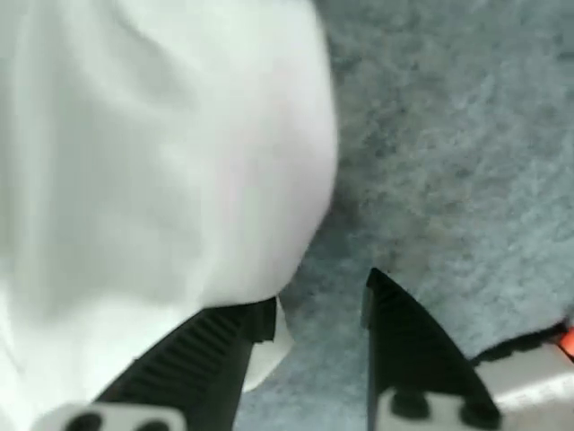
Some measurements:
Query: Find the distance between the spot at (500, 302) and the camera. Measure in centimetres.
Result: 14.8 centimetres from the camera.
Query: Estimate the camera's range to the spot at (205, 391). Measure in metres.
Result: I'd say 0.103 metres.
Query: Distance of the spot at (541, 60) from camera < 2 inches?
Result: no
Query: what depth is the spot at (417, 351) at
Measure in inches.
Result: Depth: 4.4 inches.
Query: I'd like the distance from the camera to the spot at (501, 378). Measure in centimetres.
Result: About 17.0 centimetres.
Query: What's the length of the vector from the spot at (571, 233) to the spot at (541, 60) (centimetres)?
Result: Approximately 6.7 centimetres.
